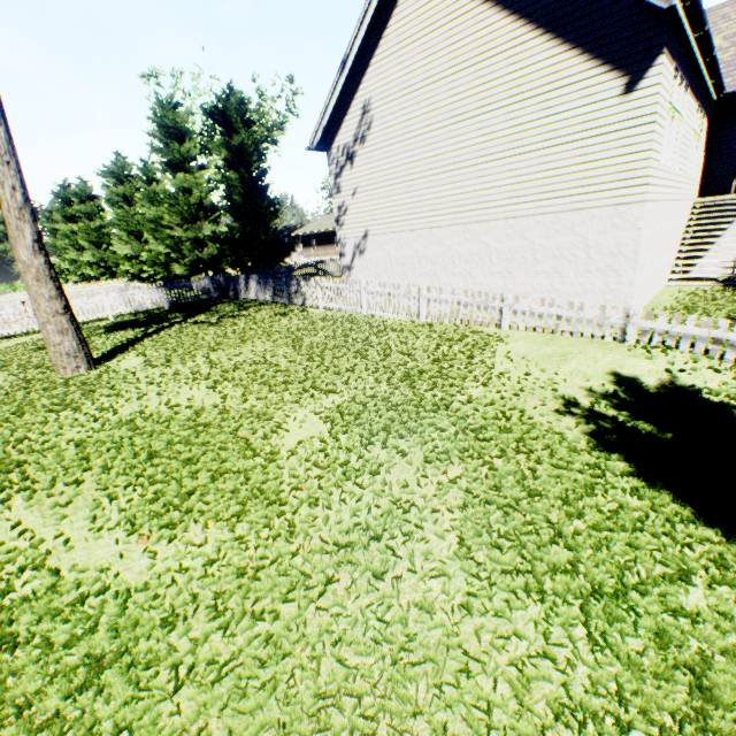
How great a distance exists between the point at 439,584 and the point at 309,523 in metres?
1.35

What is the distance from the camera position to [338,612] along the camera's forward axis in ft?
9.06

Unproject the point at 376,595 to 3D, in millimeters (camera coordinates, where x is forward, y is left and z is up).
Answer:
(2859, -67, -1765)

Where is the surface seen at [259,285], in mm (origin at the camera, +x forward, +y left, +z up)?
(18453, 5449, 4123)

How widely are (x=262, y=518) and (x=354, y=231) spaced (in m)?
12.5

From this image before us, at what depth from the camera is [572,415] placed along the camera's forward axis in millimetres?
5219

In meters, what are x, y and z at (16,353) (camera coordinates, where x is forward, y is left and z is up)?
(12.41, 11.84, 0.48)

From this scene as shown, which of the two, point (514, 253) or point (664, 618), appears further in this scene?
point (514, 253)

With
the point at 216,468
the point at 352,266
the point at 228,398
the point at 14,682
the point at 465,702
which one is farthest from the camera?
the point at 352,266

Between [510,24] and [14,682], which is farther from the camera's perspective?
[510,24]

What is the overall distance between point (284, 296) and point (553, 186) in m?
11.4

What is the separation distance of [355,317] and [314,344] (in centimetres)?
325

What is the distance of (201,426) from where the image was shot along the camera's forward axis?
18.3 feet

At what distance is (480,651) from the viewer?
252cm

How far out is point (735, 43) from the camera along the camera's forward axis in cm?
1418

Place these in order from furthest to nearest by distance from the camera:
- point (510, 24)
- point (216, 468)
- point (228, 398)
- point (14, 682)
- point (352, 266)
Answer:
point (352, 266), point (510, 24), point (228, 398), point (216, 468), point (14, 682)

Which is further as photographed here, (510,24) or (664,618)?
(510,24)

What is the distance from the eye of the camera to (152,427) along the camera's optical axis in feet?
18.6

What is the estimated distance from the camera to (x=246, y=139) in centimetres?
2373

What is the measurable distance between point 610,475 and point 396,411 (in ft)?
9.02

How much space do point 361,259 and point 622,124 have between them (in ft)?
28.6

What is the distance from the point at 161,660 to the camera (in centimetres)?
254

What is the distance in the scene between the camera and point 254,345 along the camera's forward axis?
10.1m
